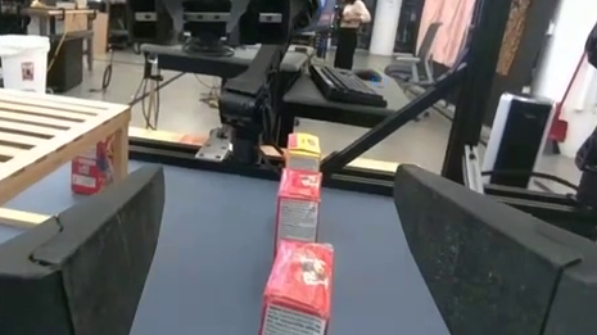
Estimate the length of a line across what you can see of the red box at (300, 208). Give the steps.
Real size ≈ 3.9 cm
Endpoints: (278, 206), (317, 210)
Size in the image = √((317 - 278)² + (210 - 206)²) = 39 px
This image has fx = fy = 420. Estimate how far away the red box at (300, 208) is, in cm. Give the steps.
Distance from the camera = focal length × real size / size in the image = 420 × 3.9 / 39 = 42.0 cm
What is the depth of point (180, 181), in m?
0.692
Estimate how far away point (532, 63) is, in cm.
363.8
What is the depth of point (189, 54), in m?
1.175
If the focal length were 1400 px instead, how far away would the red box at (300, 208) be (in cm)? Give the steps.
Distance from the camera = focal length × real size / size in the image = 1400 × 3.9 / 39 = 140.0 cm
